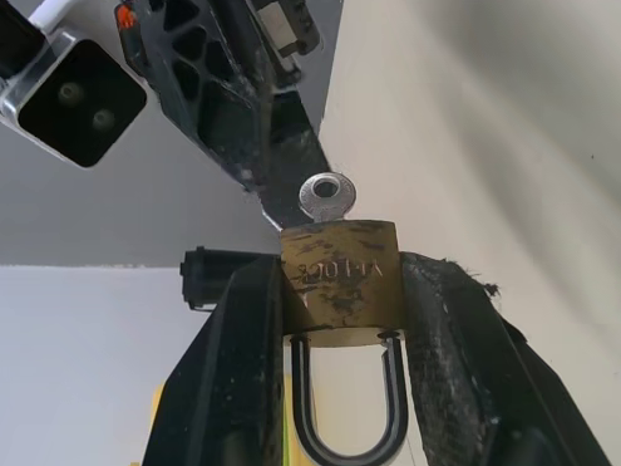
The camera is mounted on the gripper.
the spot at pixel x=390, y=283 z-depth (centimetres): 9.3
the spot at pixel x=535, y=392 z distance from camera (centimetres): 6.3
the spot at pixel x=269, y=431 z distance from camera (centimetres): 6.2
nearest to cam (the spot at pixel x=230, y=366|the spot at pixel x=122, y=63): spot at pixel x=230, y=366
Distance (the spot at pixel x=395, y=379, the spot at pixel x=269, y=431) (centimetres): 3.9
the spot at pixel x=390, y=283 → the spot at pixel x=230, y=366 length (centimetres): 3.8
